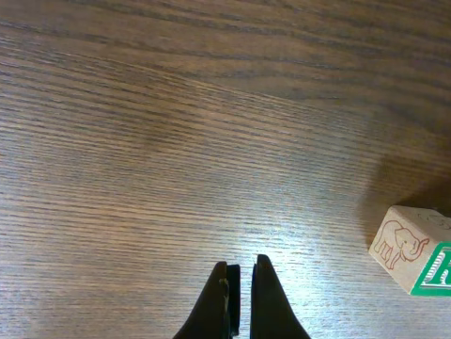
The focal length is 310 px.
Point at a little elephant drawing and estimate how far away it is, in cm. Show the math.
Position in the image: (397, 245)
Endpoints: (376, 235), (416, 258)
Apparent size = √((416 − 376)² + (258 − 235)²) = 46 px
True size ≈ 2.2 cm
Distance = focal length × true size / apparent size = 310 × 2.2 / 46 = 14.8 cm
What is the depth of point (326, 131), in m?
0.128
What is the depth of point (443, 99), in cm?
13.4
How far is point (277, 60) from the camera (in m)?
0.113
